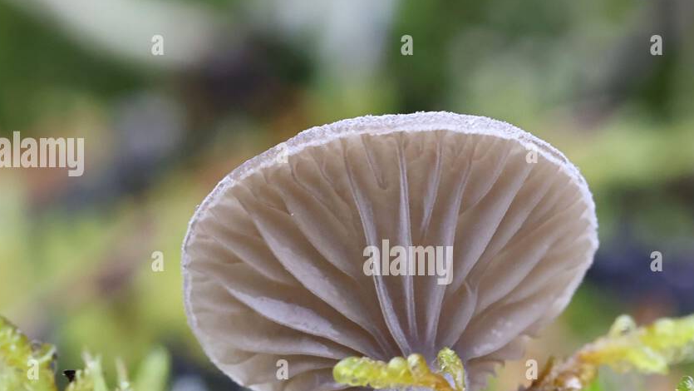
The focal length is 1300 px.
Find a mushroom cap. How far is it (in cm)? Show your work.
Position in the image: (361, 203)
Opposite edges: (185, 294), (594, 206)
Size in the image = √((594 - 185)² + (294 - 206)²) = 418 px
Real size ≈ 1.7 cm
Depth = focal length · real size / size in the image = 1300 · 1.7 / 418 = 5.3 cm
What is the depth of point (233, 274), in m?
0.05
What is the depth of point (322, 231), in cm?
5.2
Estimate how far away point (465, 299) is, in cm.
5.4
